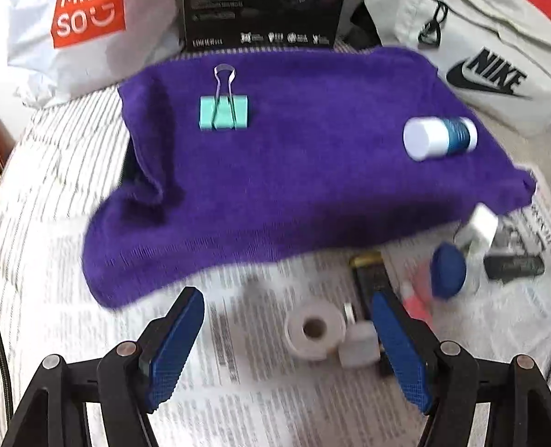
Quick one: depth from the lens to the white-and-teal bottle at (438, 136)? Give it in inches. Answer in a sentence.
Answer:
The white-and-teal bottle at (438, 136) is at a depth of 8.1 inches.
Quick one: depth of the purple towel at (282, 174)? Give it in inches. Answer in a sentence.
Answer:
The purple towel at (282, 174) is at a depth of 8.2 inches.
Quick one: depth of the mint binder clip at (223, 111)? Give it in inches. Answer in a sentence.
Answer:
The mint binder clip at (223, 111) is at a depth of 8.9 inches.
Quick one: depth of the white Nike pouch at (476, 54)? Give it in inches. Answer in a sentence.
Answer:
The white Nike pouch at (476, 54) is at a depth of 9.7 inches.
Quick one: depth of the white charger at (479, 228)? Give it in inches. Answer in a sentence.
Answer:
The white charger at (479, 228) is at a depth of 6.7 inches.
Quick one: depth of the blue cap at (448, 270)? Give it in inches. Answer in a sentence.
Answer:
The blue cap at (448, 270) is at a depth of 5.6 inches.
